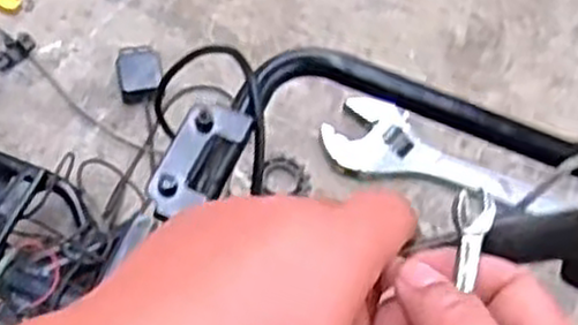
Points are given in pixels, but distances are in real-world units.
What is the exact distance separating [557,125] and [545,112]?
0.020 metres

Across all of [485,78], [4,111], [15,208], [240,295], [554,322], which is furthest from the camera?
[485,78]

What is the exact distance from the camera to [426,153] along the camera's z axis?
0.941 metres

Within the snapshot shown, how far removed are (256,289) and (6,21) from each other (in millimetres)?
780

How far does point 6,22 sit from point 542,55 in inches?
24.87

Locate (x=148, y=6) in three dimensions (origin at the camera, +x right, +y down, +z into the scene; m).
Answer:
(-0.168, -0.186, 1.000)

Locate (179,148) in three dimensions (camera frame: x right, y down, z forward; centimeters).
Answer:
(-5.6, -0.7, 43.4)

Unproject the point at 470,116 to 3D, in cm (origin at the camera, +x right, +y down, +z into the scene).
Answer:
(10.2, -2.6, 48.5)

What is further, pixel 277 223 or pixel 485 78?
pixel 485 78

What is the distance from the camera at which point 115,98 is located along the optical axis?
93.2 centimetres

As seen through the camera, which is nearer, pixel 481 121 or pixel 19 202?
pixel 481 121

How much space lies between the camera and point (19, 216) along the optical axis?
2.579 feet

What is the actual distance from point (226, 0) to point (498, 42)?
33.1 cm

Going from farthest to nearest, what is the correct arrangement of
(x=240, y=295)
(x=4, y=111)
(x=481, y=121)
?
(x=4, y=111), (x=481, y=121), (x=240, y=295)

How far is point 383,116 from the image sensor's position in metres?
0.943

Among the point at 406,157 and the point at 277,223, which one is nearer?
the point at 277,223

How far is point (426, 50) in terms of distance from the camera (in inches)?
39.84

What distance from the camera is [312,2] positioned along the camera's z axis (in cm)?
102.9

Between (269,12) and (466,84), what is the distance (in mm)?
248

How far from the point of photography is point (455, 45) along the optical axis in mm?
1023

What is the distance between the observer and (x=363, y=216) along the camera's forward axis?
29.8cm

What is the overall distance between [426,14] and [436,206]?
0.829ft

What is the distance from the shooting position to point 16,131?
0.895 m
